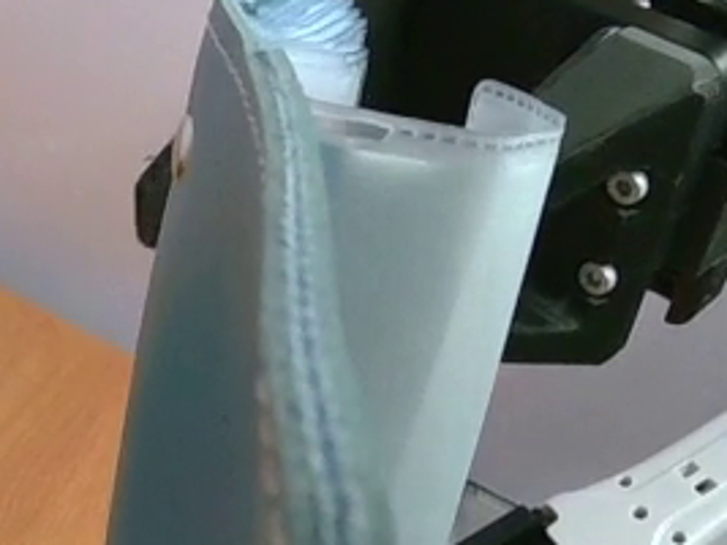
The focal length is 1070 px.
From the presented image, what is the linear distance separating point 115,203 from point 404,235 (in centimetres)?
64.5

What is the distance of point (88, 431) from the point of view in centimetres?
63.1

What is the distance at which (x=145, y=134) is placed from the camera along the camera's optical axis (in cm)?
70.9

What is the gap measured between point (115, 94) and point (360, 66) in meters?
0.517

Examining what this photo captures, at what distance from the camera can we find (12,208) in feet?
2.392

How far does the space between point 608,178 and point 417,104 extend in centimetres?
5.3

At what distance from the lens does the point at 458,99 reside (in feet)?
0.741

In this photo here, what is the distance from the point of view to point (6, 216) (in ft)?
2.400

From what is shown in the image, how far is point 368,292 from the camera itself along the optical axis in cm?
10.7

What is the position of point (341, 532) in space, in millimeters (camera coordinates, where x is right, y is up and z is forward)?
(-1, -17, 68)

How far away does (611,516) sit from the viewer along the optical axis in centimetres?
45.7

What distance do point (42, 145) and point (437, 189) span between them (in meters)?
0.654

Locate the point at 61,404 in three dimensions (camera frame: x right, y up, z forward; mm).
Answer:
(-186, -81, 638)

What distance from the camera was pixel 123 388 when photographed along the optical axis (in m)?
0.688

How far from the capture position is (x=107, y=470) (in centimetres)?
60.6

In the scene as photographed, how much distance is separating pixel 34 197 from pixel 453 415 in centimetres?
65.7

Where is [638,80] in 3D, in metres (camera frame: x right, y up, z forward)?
(0.046, 0.032, 0.189)
